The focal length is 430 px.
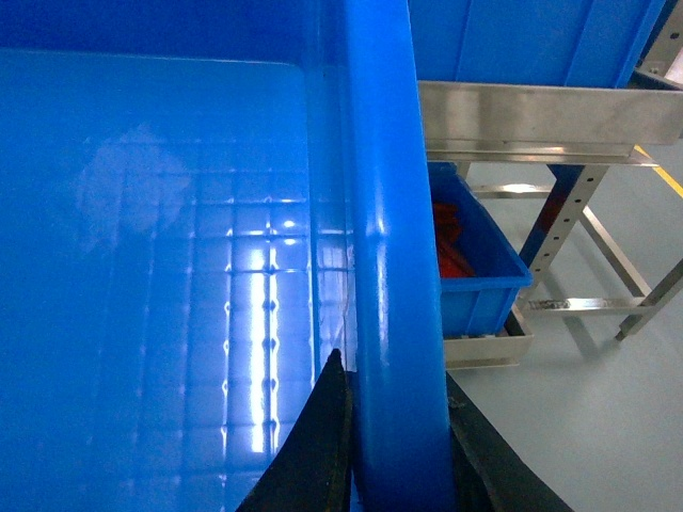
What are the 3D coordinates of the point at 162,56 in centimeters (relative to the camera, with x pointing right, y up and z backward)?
(-12.3, 13.7, -27.7)

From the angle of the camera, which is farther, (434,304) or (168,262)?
(168,262)

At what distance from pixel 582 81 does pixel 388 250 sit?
57.3 centimetres

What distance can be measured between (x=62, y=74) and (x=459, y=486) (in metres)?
0.321

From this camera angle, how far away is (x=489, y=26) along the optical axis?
0.467 metres

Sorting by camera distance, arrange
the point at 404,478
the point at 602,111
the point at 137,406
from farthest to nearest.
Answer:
1. the point at 602,111
2. the point at 137,406
3. the point at 404,478

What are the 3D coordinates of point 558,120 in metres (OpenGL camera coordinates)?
(0.268, 0.186, -0.547)

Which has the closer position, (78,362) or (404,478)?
(404,478)

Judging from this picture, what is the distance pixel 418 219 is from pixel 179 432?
187 mm

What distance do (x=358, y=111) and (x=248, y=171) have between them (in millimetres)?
185

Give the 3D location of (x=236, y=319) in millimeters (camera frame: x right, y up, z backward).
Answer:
(-63, -30, -235)

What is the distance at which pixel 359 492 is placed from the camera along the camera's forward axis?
0.074 m

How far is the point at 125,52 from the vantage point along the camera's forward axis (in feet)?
0.900

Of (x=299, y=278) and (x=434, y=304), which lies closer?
(x=434, y=304)

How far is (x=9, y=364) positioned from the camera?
0.212 m

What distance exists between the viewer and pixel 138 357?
221mm

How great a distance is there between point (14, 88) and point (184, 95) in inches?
3.94

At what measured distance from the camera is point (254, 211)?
0.257 m

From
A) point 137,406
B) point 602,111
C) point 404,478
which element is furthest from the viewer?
point 602,111

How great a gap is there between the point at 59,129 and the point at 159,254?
10.3 centimetres

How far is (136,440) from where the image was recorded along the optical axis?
208 millimetres

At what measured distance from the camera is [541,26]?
473mm

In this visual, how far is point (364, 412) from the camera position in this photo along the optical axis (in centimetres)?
7.4
